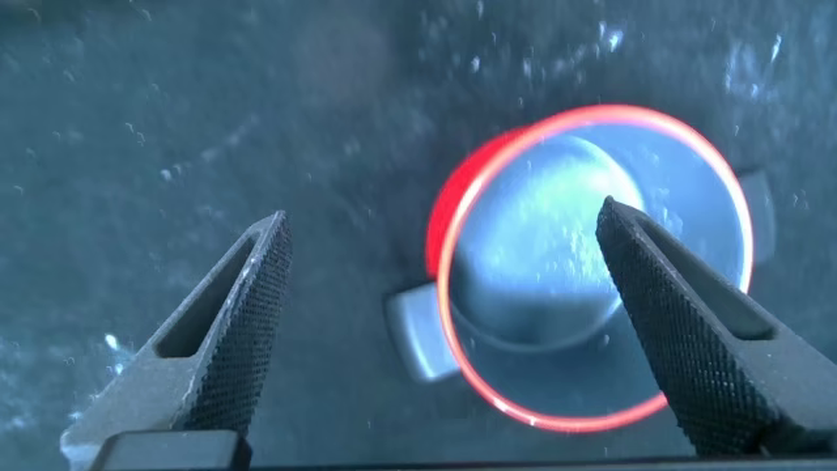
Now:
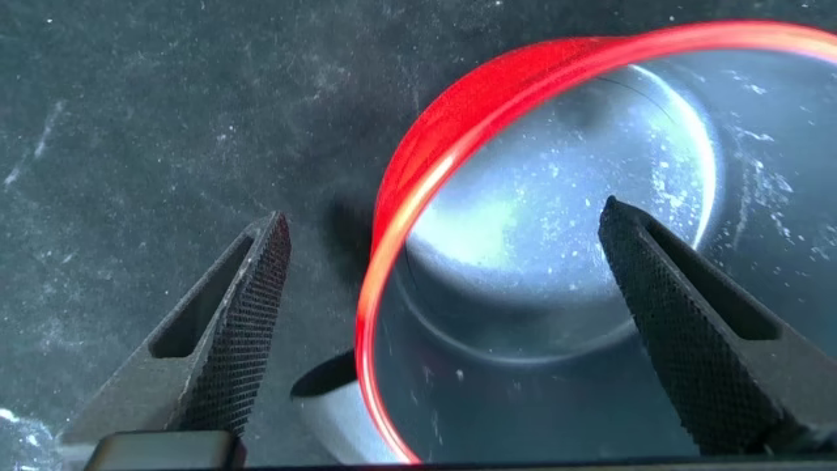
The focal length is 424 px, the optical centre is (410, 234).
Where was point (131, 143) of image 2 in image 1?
[289, 145]
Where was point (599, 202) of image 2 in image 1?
[572, 230]
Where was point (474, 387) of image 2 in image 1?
[480, 355]
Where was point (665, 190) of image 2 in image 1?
hidden
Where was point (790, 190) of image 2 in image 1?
[682, 224]
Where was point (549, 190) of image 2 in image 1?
[542, 219]
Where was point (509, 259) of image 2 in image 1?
[510, 266]
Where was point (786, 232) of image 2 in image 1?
hidden
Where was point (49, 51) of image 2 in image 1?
[261, 85]
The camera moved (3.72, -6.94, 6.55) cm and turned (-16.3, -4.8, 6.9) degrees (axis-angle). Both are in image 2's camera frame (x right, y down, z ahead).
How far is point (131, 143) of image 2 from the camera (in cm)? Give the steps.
Match in image 1: (289, 145)
Lens distortion: small
Without the rotation = (289, 145) rotated by (16.3, 4.8, -6.9) degrees = (298, 26)
Parallax in x = 298 - 131 = 167 px
Pixels from centre = 298 - 410 = -112 px
Depth = (focal length · move right - pixels from centre · move ahead) / parallax = (424 · 3.72 - (-112) · 6.55) / 167 = (1577.28 - (-733.6)) / 167 = 2310.88 / 167 = 13.8 cm
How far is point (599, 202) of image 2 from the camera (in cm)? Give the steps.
Match in image 1: (572, 230)
Lens distortion: small
Without the rotation = (572, 230) rotated by (16.3, 4.8, -6.9) degrees = (615, 79)
Parallax in y = 79 - 202 = -123 px
Pixels from centre = 79 - 234 = -155 px
Depth = (focal length · move down - pixels from centre · move ahead) / parallax = (424 · (-6.94) - (-155) · 6.55) / (-123) = (-2942.56 - (-1015.25)) / (-123) = -1927.31 / (-123) = 15.7 cm
